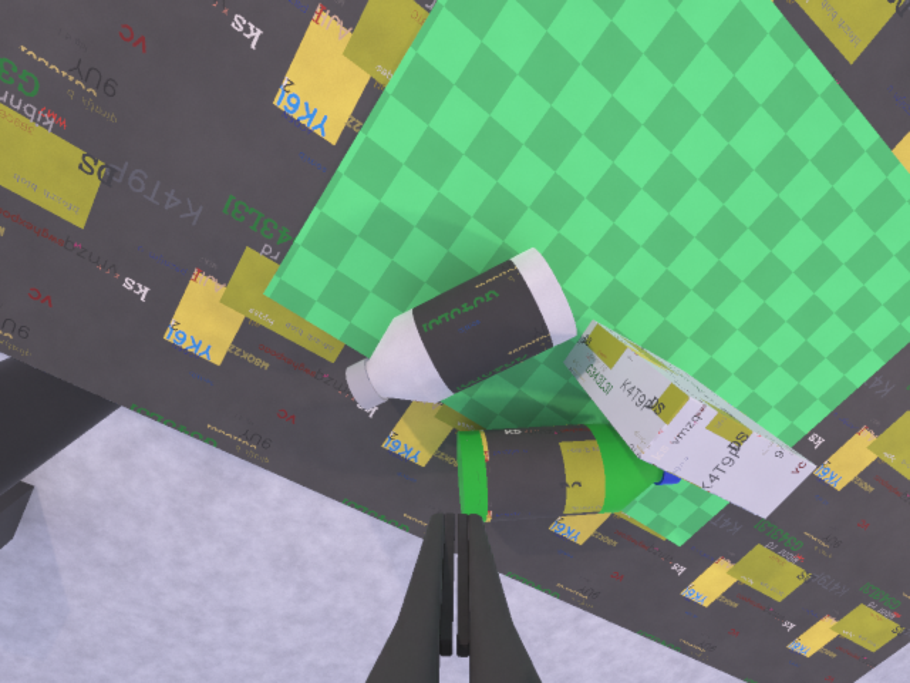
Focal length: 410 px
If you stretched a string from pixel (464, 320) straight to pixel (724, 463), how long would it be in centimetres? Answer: 14.6cm.
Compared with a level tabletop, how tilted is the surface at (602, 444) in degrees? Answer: 67 degrees.
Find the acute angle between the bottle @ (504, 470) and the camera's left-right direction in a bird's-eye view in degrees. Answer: 1 degree.
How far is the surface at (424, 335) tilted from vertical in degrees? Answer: 49 degrees.
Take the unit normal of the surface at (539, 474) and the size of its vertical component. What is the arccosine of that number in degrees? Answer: 35 degrees.
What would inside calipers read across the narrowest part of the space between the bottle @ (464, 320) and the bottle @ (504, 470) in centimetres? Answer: 3.6cm.
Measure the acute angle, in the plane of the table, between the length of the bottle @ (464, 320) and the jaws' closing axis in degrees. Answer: 27 degrees.
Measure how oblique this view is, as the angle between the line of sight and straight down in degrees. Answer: 21 degrees.
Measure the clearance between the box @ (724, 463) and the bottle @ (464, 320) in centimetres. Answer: 2.3cm.
